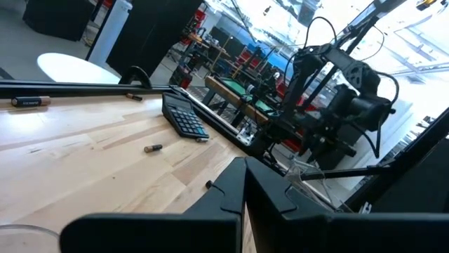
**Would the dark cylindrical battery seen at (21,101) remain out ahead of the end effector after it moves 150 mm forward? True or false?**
true

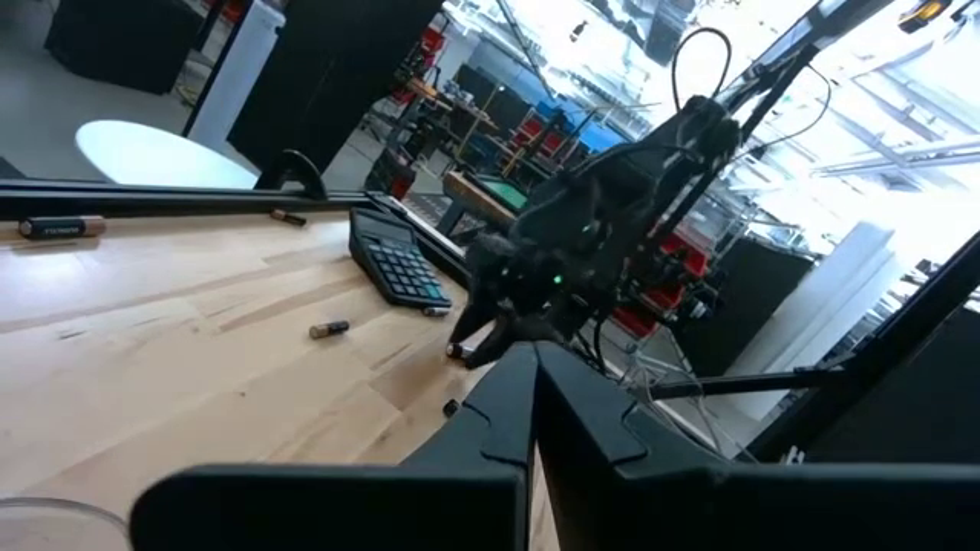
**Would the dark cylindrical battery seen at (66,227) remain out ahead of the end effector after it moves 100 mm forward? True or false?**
true

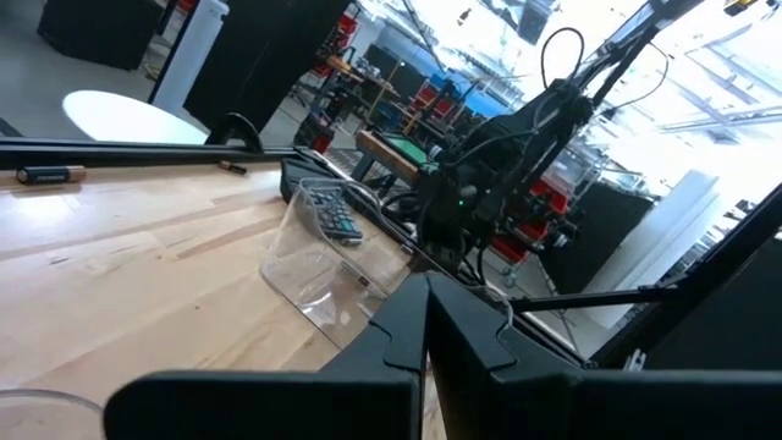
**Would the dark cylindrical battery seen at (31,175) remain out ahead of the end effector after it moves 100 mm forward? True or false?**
true

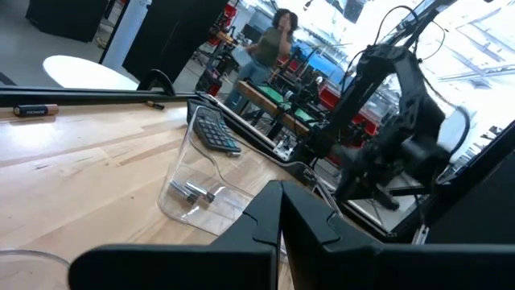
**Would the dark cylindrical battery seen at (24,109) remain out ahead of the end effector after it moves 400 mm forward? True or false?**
false

